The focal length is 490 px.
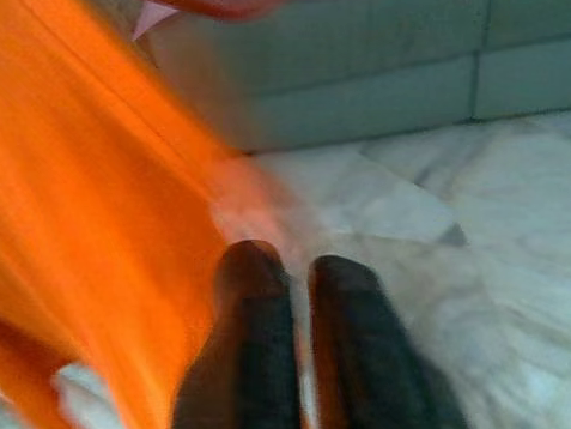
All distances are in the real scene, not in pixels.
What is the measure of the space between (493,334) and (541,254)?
17.8 centimetres

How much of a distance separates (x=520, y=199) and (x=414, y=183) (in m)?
0.199

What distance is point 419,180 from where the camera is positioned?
102.1 cm

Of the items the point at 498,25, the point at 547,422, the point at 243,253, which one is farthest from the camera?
the point at 498,25

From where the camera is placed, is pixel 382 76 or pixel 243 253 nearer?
pixel 243 253

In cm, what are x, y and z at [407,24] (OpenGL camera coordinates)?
(20.2, 31.6, -82.7)

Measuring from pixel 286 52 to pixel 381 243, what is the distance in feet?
1.308

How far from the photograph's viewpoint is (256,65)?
89.4 cm

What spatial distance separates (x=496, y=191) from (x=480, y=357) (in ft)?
1.112

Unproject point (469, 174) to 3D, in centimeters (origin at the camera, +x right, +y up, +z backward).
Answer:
(37.1, 8.0, -99.5)

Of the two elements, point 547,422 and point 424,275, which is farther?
point 424,275

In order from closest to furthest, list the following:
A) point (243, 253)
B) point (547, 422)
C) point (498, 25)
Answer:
point (243, 253), point (547, 422), point (498, 25)

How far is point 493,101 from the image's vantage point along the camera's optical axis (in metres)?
0.985

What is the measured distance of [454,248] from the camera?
0.907m

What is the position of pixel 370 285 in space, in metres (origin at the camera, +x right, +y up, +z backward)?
(0.014, -0.012, -0.079)

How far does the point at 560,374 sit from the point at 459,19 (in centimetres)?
58.9

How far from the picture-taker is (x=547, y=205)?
2.991ft

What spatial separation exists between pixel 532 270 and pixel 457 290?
13.1 cm

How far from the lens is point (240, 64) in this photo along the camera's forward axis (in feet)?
2.924

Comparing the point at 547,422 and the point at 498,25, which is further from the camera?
the point at 498,25

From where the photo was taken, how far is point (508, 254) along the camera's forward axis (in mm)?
877

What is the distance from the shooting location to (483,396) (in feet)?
2.448

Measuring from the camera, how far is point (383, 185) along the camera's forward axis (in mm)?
1038
